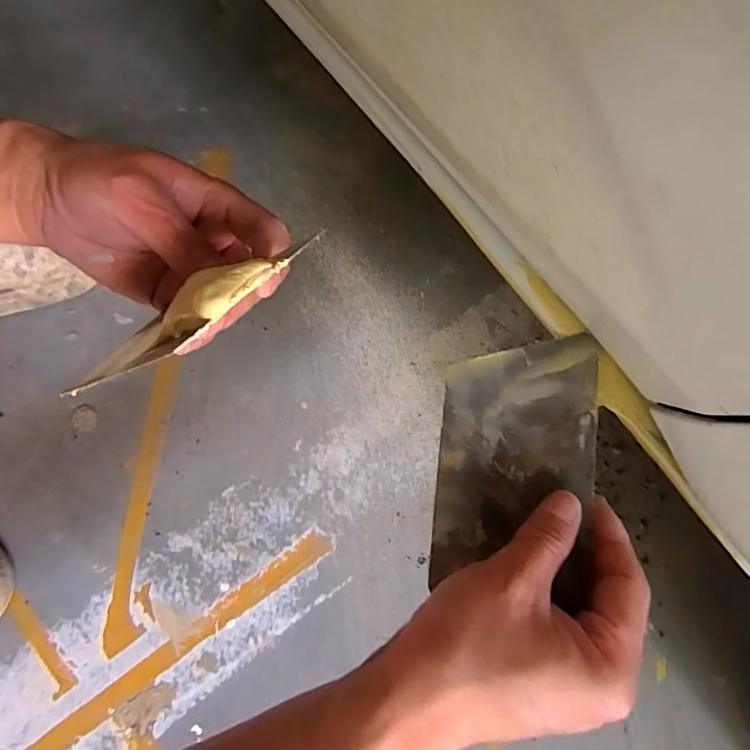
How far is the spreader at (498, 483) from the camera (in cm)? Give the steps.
Opposite edges: (583, 333), (570, 615)
Real size ~ 14.0 cm
Apparent size = sqrt((583 - 570)**2 + (615 - 333)**2) = 282 px
Focal length ~ 470 px
Depth = focal length * real size / apparent size = 470 * 14.0 / 282 = 23.3 cm
